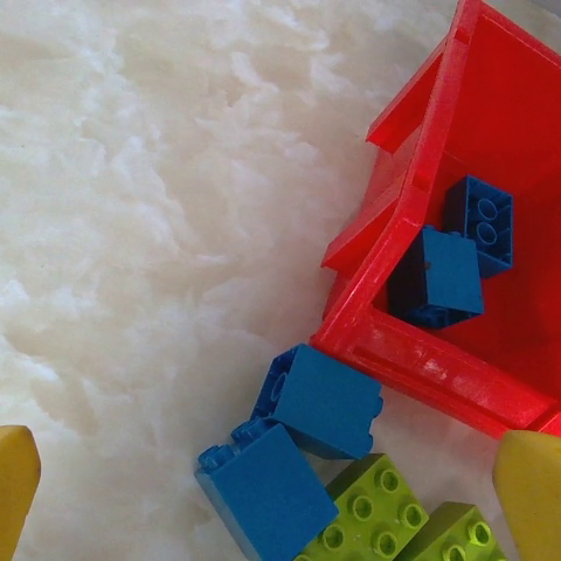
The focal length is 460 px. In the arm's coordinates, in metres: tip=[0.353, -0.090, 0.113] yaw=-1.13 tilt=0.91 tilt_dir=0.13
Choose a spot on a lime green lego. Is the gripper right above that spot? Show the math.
Lime green lego: pixel (380, 517)
Where the gripper would land: (172, 462)
Gap right in the image ≈ 0.078 m
Gap up in the image ≈ -0.020 m
Image right, in the arm's axes = (cos(yaw), sin(yaw)) = (cos(-1.13), sin(-1.13)) = (0.427, -0.904)
Image up, in the arm's axes = (-sin(yaw), cos(yaw)) = (0.904, 0.427)
Move = gap right × image right + gap up × image up = 0.078 × (0.427, -0.904) + (-0.020) × (0.904, 0.427) = (0.015, -0.079) m
Goal = tip + move = (0.353, -0.090) + (0.015, -0.079) = (0.368, -0.169) m
Distance to move = √(0.015² + (-0.079)²) = 0.080 m
Lined up (within 0.02 m)? 0.080 ≥ 0.02, so no
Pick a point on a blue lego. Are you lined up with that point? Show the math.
Blue lego: pixel (323, 400)
Where the gripper would land: (172, 462)
Gap right in the image ≈ 0.049 m
Gap up in the image ≈ 0.022 m
Image right, in the arm's axes = (cos(yaw), sin(yaw)) = (cos(-1.13), sin(-1.13)) = (0.427, -0.904)
Image up, in the arm's axes = (-sin(yaw), cos(yaw)) = (0.904, 0.427)
Move = gap right × image right + gap up × image up = 0.049 × (0.427, -0.904) + 0.022 × (0.904, 0.427) = (0.041, -0.035) m
Goal = tip + move = (0.353, -0.090) + (0.041, -0.035) = (0.394, -0.125) m
Distance to move = √(0.041² + (-0.035)²) = 0.054 m
Lined up (within 0.02 m)? 0.054 ≥ 0.02, so no
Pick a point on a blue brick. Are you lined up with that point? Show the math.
Blue brick: pixel (478, 210)
Where the gripper would land: (172, 462)
Gap right in the image ≈ 0.149 m
Gap up in the image ≈ 0.128 m
Image right, in the arm's axes = (cos(yaw), sin(yaw)) = (cos(-1.13), sin(-1.13)) = (0.427, -0.904)
Image up, in the arm's axes = (-sin(yaw), cos(yaw)) = (0.904, 0.427)
Move = gap right × image right + gap up × image up = 0.149 × (0.427, -0.904) + 0.128 × (0.904, 0.427) = (0.179, -0.080) m
Goal = tip + move = (0.353, -0.090) + (0.179, -0.080) = (0.532, -0.170) m
Distance to move = √(0.179² + (-0.080)²) = 0.196 m
Lined up (within 0.02 m)? 0.196 ≥ 0.02, so no
